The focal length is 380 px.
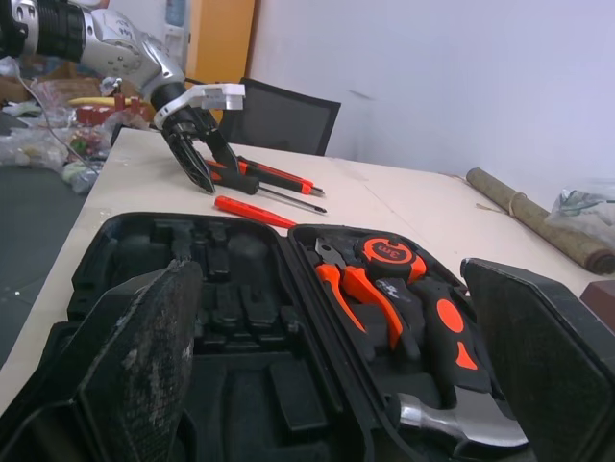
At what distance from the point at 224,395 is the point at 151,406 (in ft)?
0.434

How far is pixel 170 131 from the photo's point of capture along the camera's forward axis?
0.440 m

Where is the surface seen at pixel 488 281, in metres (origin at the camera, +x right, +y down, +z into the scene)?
(0.042, 0.012, 0.088)

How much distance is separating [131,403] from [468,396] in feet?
0.698

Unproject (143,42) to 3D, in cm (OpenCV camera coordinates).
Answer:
(-18.1, -20.5, 41.6)

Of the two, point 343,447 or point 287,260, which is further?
point 287,260

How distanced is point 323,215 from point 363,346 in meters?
0.266

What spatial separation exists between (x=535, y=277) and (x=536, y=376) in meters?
0.019

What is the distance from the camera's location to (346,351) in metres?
0.229

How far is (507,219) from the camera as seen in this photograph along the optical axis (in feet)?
2.157

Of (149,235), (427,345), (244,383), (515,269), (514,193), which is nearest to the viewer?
(515,269)

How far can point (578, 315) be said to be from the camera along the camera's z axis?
0.064 m

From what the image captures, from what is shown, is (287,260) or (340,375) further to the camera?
(287,260)

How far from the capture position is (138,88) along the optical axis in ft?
1.450

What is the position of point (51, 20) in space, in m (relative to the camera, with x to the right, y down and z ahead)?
(-0.241, -0.195, 0.354)

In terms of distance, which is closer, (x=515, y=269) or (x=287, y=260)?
(x=515, y=269)

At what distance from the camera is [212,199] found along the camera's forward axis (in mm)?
445

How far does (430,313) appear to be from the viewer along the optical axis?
0.924 ft

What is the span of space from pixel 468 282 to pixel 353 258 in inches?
9.67

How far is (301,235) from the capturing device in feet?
1.189

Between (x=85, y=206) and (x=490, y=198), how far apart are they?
2.301 ft

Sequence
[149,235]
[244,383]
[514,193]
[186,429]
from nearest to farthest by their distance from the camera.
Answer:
[186,429], [244,383], [149,235], [514,193]

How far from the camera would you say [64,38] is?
1.201 feet
